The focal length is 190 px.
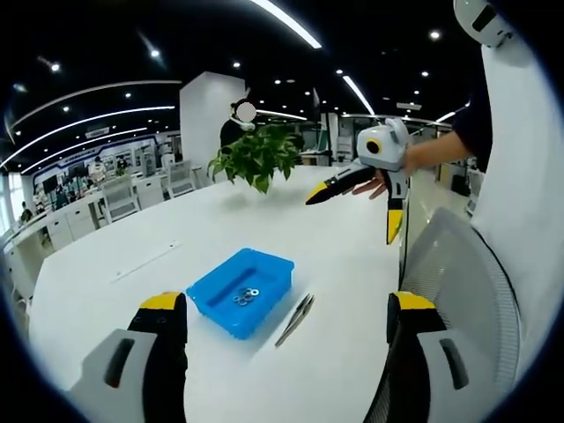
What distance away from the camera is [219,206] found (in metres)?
0.82

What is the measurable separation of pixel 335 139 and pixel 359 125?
90.4 cm

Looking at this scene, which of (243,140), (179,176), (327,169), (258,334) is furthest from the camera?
(179,176)

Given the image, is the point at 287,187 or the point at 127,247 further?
the point at 287,187

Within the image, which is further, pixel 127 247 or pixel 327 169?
pixel 327 169

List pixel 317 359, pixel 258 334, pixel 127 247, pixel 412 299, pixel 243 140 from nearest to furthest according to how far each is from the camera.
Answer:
1. pixel 412 299
2. pixel 317 359
3. pixel 258 334
4. pixel 127 247
5. pixel 243 140

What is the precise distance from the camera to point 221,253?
459 millimetres

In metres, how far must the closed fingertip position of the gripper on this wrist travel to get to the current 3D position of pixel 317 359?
0.17

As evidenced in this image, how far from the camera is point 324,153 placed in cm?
204.8

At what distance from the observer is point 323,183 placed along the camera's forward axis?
323 mm

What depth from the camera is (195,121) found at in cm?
292.4

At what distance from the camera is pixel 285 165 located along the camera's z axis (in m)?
0.76

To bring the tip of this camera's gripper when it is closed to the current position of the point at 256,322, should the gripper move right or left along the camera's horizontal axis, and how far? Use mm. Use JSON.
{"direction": "left", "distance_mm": 49}

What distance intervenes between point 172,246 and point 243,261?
0.922 ft

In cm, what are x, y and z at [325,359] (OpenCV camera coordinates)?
(5.4, 20.0, 19.2)

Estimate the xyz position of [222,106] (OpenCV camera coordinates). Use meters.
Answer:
(-1.201, -2.021, 2.977)

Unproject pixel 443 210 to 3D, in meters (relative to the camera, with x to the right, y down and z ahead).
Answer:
(0.329, -0.005, 0.284)

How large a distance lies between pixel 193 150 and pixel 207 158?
0.48 meters

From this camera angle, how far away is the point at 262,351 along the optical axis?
0.21m

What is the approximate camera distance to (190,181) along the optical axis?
2.75 m

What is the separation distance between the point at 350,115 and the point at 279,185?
5021 mm

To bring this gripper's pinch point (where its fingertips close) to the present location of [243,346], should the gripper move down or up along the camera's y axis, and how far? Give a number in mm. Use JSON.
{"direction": "down", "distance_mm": 138}

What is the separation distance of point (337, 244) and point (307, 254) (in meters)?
0.09

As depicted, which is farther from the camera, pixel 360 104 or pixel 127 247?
pixel 360 104

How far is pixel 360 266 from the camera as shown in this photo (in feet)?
1.25

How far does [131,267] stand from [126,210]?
2.10 metres

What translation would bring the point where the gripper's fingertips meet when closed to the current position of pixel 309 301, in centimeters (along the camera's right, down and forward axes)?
(3.9, 9.9, 18.5)
